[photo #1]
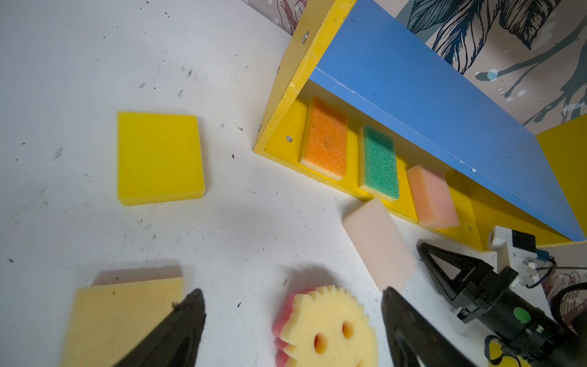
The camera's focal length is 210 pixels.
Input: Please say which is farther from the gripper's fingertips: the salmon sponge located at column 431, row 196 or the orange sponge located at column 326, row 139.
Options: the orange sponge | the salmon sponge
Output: the salmon sponge
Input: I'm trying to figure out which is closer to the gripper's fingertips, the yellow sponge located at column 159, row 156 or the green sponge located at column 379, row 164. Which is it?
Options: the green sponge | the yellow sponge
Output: the yellow sponge
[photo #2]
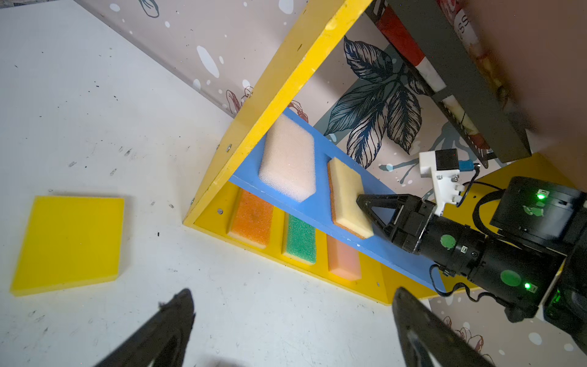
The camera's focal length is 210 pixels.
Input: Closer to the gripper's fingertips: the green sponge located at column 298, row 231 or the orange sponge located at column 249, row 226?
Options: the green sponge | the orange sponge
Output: the orange sponge
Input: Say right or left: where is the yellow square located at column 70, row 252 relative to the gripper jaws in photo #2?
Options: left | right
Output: left
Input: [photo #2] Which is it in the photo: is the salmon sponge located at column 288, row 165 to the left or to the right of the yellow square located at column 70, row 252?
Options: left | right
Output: right
